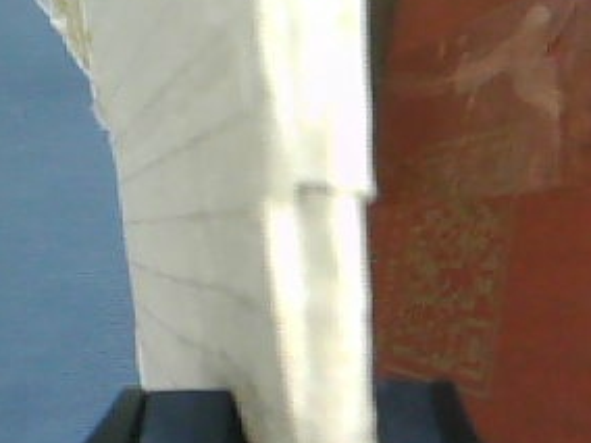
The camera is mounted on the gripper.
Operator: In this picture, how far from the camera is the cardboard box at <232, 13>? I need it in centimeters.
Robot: 8.9 centimeters from the camera.
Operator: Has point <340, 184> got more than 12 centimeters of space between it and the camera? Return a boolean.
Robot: false
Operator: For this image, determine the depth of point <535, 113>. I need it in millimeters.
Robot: It's about 177 millimeters away.
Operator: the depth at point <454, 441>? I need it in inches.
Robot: Close to 3.7 inches.
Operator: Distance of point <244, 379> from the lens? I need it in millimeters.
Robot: Point <244, 379> sits about 96 millimeters away.
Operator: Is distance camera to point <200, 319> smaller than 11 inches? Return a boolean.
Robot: true
